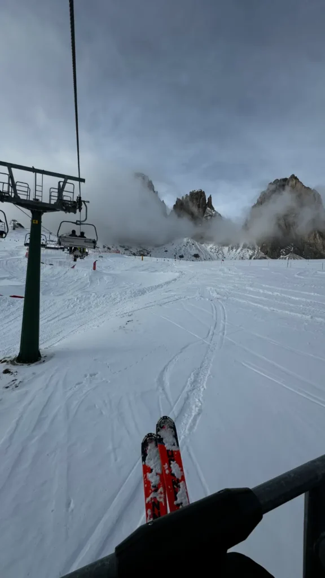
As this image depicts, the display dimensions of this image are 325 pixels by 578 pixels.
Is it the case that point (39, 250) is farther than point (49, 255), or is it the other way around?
point (49, 255)

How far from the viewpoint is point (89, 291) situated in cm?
2020

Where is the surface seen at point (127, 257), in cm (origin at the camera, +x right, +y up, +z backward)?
(-658, 605, -4922)

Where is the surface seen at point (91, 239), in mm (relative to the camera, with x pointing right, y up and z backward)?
(-3019, 2088, -10969)

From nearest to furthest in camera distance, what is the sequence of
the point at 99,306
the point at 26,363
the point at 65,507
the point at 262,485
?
the point at 262,485 < the point at 65,507 < the point at 26,363 < the point at 99,306

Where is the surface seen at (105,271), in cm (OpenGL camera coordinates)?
(-647, 201, -2931)

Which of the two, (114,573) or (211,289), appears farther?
(211,289)

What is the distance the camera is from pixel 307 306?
11.5 meters

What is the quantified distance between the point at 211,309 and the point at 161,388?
7.40m

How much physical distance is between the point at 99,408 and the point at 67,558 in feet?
7.56

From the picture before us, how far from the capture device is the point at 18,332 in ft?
39.9

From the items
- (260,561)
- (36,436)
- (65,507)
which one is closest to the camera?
(260,561)

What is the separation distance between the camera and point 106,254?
167 feet

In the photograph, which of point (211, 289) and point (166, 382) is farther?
point (211, 289)

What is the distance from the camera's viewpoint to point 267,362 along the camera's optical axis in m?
6.51

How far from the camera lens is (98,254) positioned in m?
48.7

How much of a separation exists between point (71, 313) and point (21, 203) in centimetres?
923

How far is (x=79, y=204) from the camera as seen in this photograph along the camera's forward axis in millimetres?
7770

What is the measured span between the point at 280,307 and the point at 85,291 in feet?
46.4

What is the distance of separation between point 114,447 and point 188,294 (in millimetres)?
12636

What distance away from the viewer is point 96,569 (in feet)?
2.66

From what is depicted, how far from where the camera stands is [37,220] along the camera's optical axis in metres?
7.07

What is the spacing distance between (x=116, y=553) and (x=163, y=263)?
3906 centimetres
